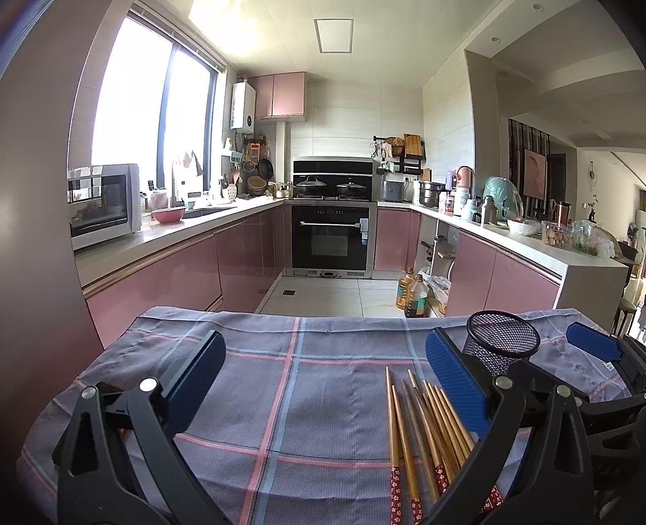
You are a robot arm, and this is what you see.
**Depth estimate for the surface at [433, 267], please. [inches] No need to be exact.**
68

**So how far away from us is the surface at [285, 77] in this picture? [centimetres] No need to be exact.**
221

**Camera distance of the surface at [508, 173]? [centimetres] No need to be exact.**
264

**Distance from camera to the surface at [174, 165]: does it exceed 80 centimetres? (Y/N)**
Y

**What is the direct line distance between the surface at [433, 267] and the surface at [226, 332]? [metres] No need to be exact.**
1.69

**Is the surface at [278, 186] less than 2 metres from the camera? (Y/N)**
N

